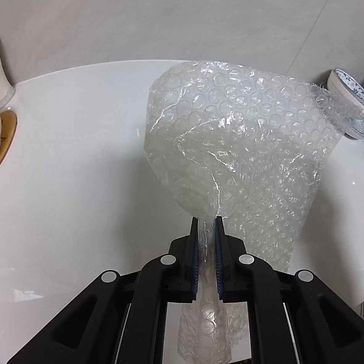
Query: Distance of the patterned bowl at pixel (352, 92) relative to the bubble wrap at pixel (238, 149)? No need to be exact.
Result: Estimated: 38cm.
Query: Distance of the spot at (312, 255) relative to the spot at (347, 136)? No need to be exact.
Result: Estimated: 33cm.
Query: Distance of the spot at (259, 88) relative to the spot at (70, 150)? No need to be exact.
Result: Estimated: 27cm.
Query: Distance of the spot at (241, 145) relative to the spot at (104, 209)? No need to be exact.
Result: Estimated: 18cm.
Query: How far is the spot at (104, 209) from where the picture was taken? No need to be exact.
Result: The camera is 23cm from the spot at (104, 209).
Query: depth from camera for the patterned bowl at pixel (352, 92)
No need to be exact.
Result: Estimated at 26cm.
